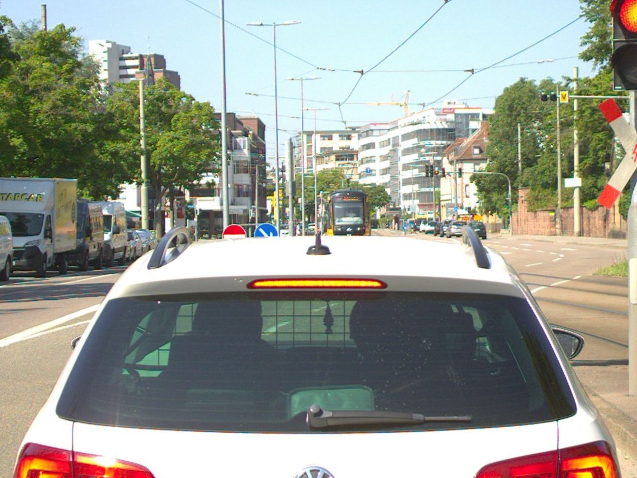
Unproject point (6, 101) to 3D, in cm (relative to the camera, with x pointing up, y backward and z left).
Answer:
(405, -5532, 929)

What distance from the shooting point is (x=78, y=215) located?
60.7 metres

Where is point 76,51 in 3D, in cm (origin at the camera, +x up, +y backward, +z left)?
(737, -7362, 957)

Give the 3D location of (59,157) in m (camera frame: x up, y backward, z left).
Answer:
(3.22, -74.41, 10.37)

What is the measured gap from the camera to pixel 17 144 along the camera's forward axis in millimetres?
65002

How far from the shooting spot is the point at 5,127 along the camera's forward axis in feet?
216

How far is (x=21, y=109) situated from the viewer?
2583 inches

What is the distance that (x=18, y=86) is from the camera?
217ft

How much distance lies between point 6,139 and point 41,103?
2.16 metres

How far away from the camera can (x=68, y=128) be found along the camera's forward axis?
66.4 metres

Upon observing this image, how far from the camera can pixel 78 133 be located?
67.1 meters

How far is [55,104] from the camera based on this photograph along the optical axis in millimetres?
64284

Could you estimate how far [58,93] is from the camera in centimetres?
6650
